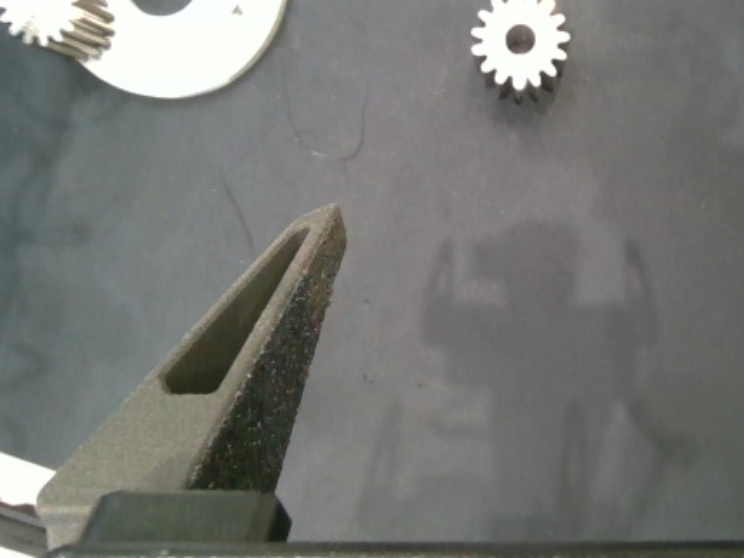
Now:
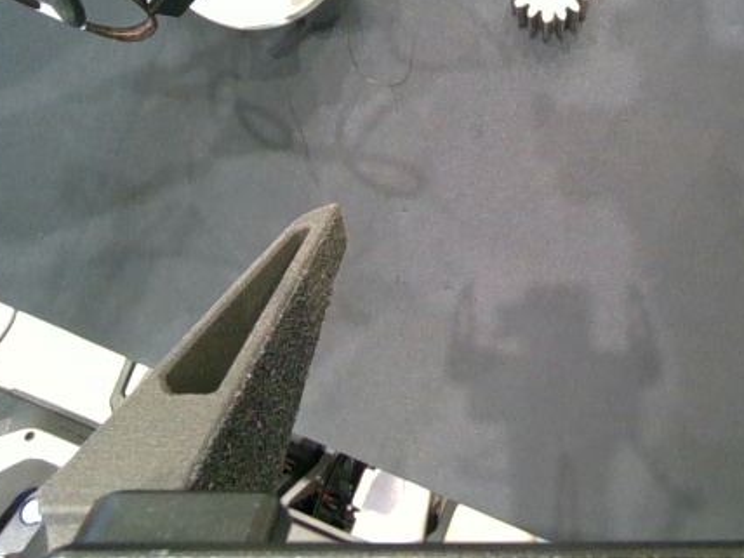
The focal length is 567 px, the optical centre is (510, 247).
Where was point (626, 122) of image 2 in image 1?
[613, 194]
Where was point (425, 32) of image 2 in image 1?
[376, 94]
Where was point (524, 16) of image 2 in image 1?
[491, 81]
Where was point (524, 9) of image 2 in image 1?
[491, 75]
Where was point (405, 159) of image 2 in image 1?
[364, 244]
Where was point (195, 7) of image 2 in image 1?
[102, 74]
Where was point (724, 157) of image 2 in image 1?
[723, 231]
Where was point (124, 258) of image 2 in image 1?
[50, 367]
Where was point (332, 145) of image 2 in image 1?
[279, 231]
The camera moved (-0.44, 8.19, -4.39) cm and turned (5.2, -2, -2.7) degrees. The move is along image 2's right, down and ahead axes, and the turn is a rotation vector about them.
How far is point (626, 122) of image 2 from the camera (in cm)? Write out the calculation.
Same point in image 1: (613, 194)
Lens distortion: small
Without the rotation = (613, 194) rotated by (-5.2, 2, 2.7) degrees = (634, 251)
Disparity in y = 251 - 122 = 129 px
Pixels from centre = 251 - 247 = 4 px
Depth = (focal length * move down - pixels from centre * move ahead) / disparity = (567 * 8.19 - 4 * (-4.39)) / 129 = (4643.73 - (-17.56)) / 129 = 4661.29 / 129 = 36.1 cm
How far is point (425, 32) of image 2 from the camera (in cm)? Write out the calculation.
Same point in image 1: (376, 94)
Lens distortion: small
Without the rotation = (376, 94) rotated by (-5.2, 2, 2.7) degrees = (405, 143)
Disparity in y = 143 - 32 = 111 px
Pixels from centre = 143 - 247 = -104 px
Depth = (focal length * move down - pixels from centre * move ahead) / disparity = (567 * 8.19 - (-104) * (-4.39)) / 111 = (4643.73 - 456.56) / 111 = 4187.17 / 111 = 37.7 cm
